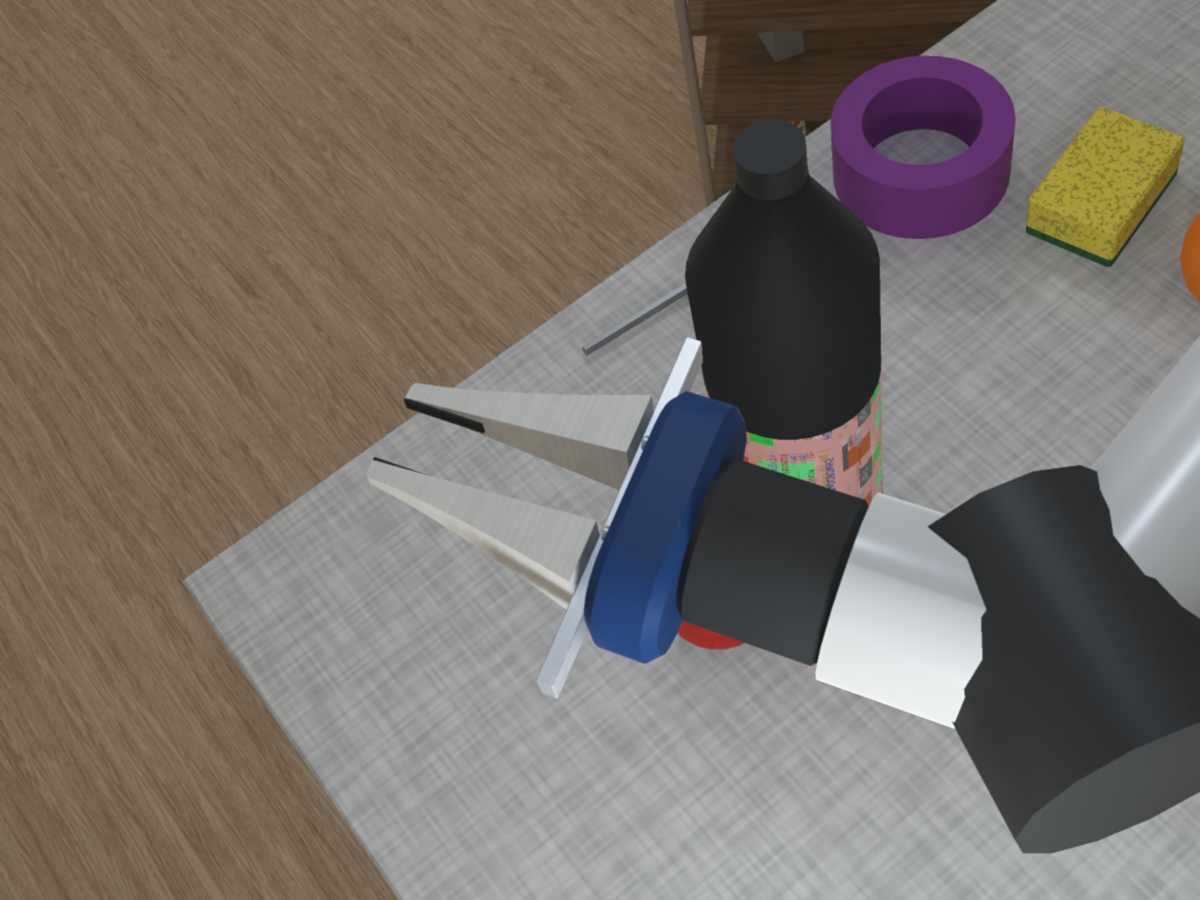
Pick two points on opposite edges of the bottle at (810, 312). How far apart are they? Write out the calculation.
Actual span ≈ 8.5 cm
Edge pixels: (691, 314), (880, 311)
Apparent span = √((880 − 691)² + (314 − 311)²) = 189 px
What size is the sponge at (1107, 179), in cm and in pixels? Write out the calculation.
Actual span ≈ 9.6 cm
Edge pixels: (1060, 246), (1146, 124)
Apparent span = √((1146 − 1060)² + (246 − 124)²) = 149 px
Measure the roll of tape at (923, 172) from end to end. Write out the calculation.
Actual span ≈ 12.5 cm
Edge pixels: (923, 56), (923, 238)
Apparent span = 238 − 56 = 182 px
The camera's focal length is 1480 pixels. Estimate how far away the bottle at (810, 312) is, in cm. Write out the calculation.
Depth = focal length × actual span ÷ apparent span = 1480 × 8.5 ÷ 189 = 66.6 cm
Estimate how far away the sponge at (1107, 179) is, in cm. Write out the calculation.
Depth = focal length × actual span ÷ apparent span = 1480 × 9.6 ÷ 149 = 95.4 cm
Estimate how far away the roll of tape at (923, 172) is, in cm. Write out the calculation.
Depth = focal length × actual span ÷ apparent span = 1480 × 12.5 ÷ 182 = 101.6 cm
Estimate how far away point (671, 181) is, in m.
2.237
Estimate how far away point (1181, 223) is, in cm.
93.2
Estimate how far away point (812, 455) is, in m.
0.726
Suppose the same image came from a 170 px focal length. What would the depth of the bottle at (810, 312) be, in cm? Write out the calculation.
Depth = focal length × actual span ÷ apparent span = 170 × 8.5 ÷ 189 = 7.6 cm
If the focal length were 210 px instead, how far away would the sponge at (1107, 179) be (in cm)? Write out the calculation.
Depth = focal length × actual span ÷ apparent span = 210 × 9.6 ÷ 149 = 13.5 cm
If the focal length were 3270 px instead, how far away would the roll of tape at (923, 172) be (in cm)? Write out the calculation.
Depth = focal length × actual span ÷ apparent span = 3270 × 12.5 ÷ 182 = 224.6 cm
